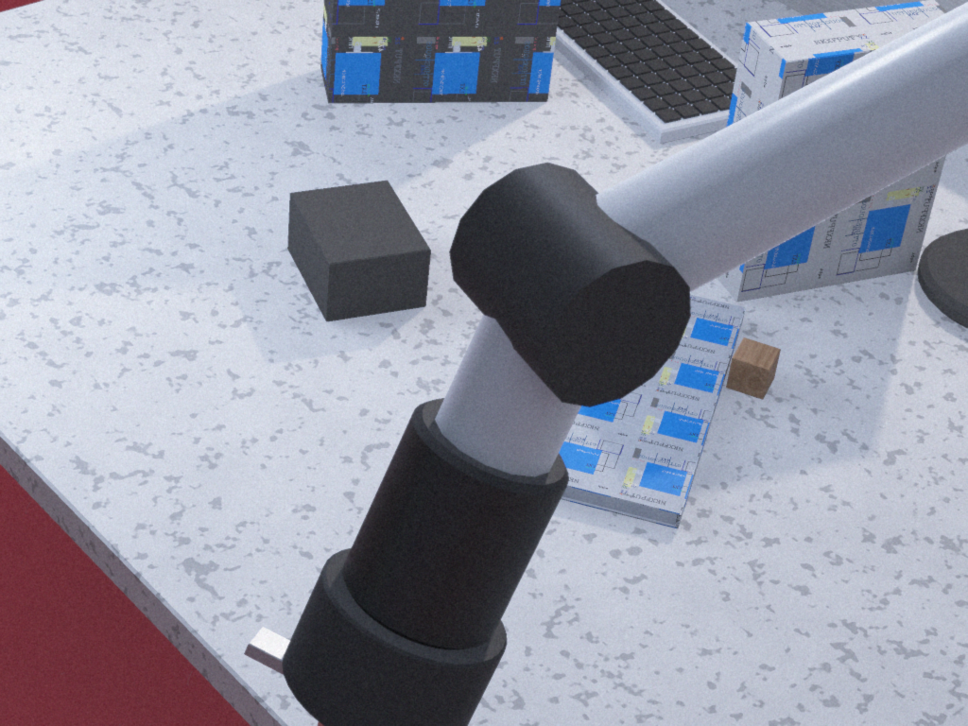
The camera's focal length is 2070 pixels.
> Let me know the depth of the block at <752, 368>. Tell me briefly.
Roughly 1.5 m from the viewpoint.
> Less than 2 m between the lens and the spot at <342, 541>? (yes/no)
Yes
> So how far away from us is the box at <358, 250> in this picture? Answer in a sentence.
I'd estimate 1.5 m.
